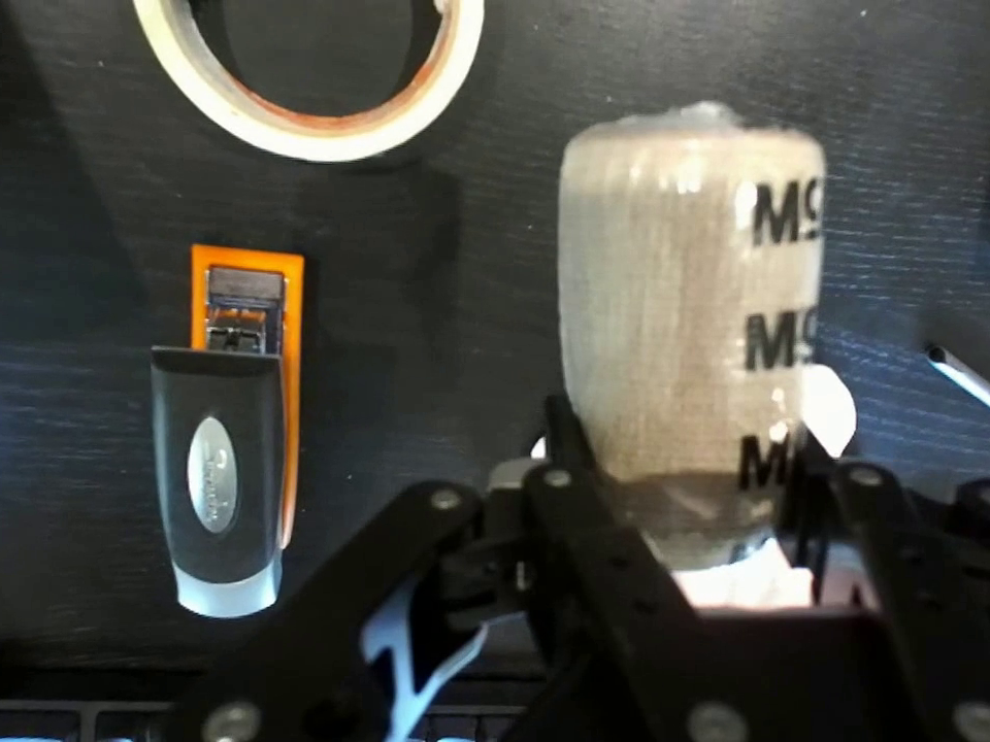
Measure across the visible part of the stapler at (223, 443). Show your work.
Real span: about 12.4 cm
Opposite edges: (218, 617), (230, 249)
Span in pixels = sqrt((230 - 218)^2 + (617 - 249)^2) = 368 px
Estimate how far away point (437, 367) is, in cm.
29.5
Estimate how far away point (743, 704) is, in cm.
7.2
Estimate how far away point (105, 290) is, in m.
0.26
